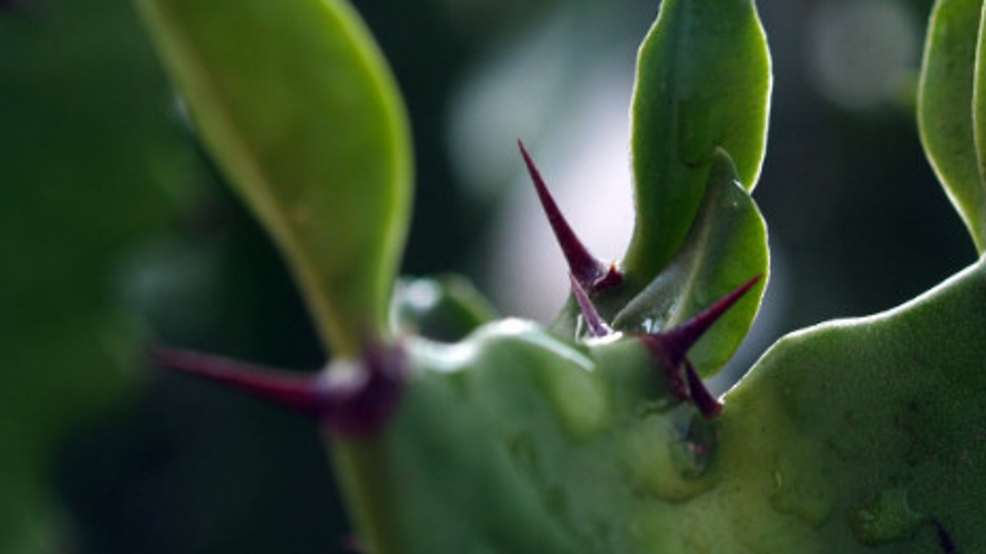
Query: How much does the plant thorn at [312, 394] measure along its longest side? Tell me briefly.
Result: around 0.6 inches
